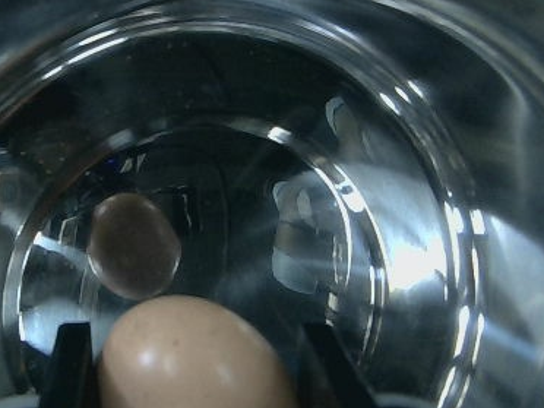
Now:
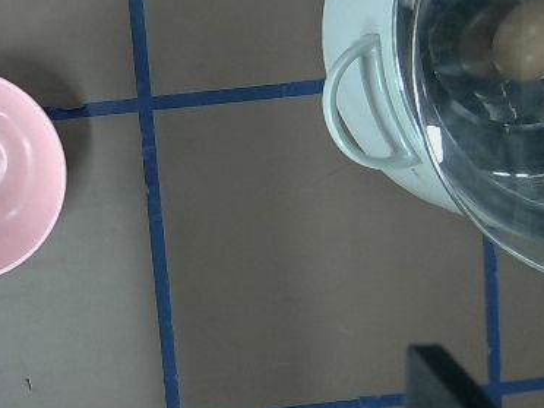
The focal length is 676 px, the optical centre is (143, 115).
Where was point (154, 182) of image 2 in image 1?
out of view
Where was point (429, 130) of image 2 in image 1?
out of view
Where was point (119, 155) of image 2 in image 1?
out of view
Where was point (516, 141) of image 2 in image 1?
out of view
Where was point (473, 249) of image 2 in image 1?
out of view
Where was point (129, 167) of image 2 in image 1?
out of view
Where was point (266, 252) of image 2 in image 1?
out of view
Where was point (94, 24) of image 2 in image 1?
out of view
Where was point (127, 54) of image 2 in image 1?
out of view
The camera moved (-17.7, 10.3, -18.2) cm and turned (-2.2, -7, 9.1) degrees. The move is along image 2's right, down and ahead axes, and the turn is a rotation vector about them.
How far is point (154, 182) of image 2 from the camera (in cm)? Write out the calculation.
In image 1: out of view, so can't triangulate
Depth by eye ≈ 47.6 cm
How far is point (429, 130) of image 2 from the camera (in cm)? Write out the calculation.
In image 1: out of view, so can't triangulate
Depth by eye ≈ 34.5 cm
